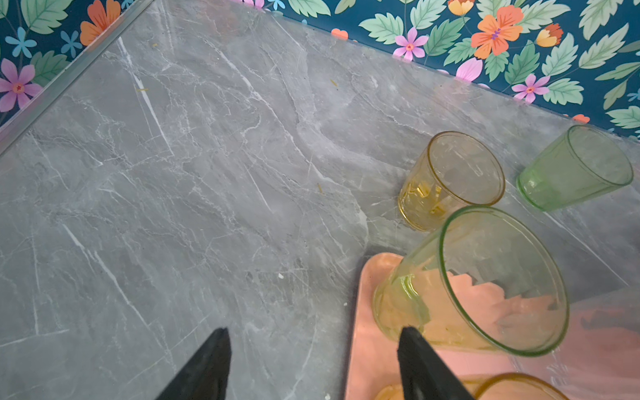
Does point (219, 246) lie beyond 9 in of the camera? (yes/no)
Yes
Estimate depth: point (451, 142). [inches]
11.9
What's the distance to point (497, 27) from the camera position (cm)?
45.6
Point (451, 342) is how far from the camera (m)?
0.183
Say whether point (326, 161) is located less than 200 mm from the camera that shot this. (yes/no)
No
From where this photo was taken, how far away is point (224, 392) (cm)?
9.1
